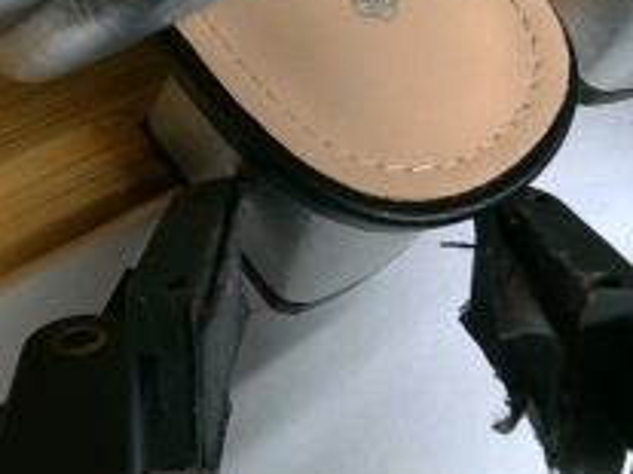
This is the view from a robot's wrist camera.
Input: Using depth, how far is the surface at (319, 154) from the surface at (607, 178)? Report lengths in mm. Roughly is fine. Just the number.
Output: 116
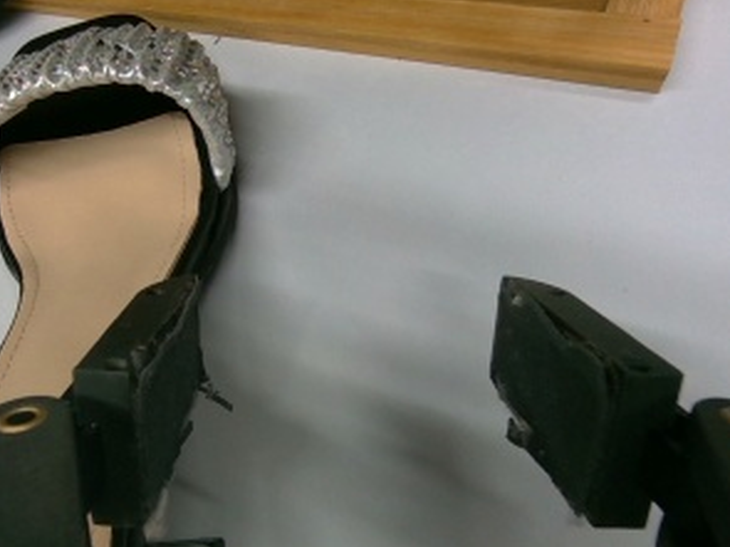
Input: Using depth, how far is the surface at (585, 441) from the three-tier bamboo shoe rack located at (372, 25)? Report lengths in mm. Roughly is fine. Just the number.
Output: 158
